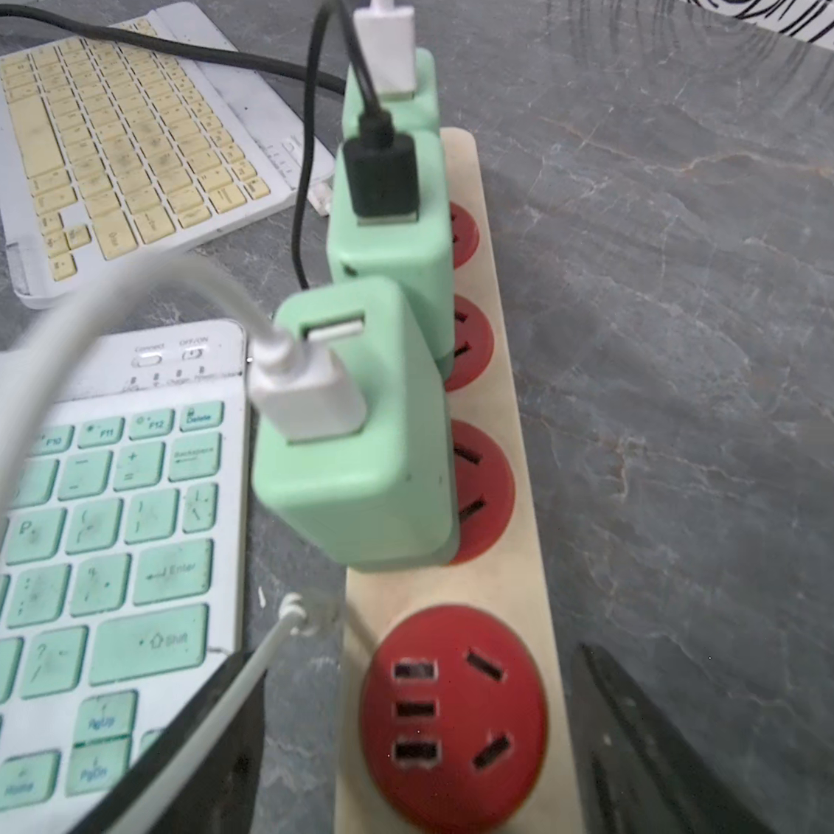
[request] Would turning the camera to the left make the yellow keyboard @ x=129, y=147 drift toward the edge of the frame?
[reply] no
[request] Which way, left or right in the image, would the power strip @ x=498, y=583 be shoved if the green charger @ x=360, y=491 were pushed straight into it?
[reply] right
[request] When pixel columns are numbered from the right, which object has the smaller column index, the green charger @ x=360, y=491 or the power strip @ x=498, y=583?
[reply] the power strip
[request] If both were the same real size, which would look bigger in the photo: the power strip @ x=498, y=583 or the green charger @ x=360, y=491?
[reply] the green charger
